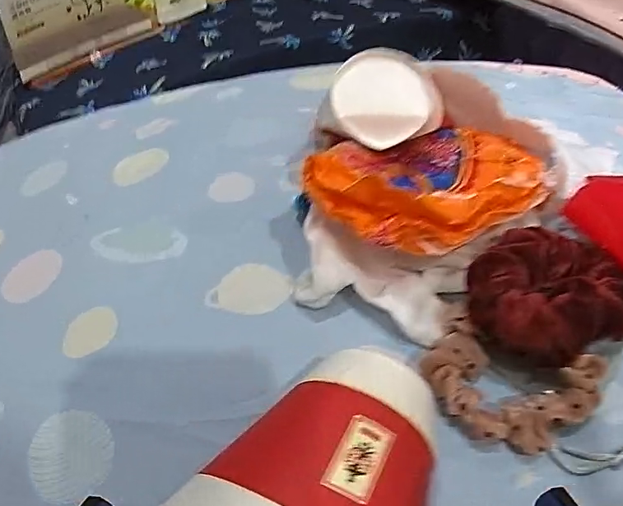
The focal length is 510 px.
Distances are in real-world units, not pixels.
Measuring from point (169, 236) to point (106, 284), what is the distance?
46 mm

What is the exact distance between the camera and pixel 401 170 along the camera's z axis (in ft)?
0.790

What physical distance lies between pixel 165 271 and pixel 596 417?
225 millimetres

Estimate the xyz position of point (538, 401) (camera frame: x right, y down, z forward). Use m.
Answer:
(0.087, 0.054, 0.174)

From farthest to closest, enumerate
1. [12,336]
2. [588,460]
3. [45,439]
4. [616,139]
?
[616,139]
[12,336]
[45,439]
[588,460]

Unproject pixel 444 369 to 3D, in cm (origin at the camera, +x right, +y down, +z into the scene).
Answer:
(5.2, 4.5, 19.0)

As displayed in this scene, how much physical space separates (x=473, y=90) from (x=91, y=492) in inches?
9.87

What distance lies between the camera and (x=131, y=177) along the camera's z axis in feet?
1.141

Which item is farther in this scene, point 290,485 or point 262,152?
point 262,152

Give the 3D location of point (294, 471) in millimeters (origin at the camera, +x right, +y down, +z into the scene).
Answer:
(-5, 65, 142)

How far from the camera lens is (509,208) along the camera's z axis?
0.667 ft

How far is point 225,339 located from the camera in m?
0.228

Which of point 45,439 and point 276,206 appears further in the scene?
point 276,206

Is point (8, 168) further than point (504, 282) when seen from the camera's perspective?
Yes

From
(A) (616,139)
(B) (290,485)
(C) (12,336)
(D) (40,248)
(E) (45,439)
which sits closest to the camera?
(B) (290,485)

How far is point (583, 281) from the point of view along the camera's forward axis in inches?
7.15

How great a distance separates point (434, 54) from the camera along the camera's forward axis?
734mm

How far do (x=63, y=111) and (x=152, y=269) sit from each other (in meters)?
0.381

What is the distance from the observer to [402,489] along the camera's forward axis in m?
0.146

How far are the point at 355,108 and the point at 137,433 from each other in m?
0.177

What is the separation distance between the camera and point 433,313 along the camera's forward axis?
0.215 metres

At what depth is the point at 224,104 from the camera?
16.27 inches

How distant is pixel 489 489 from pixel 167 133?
13.46 inches
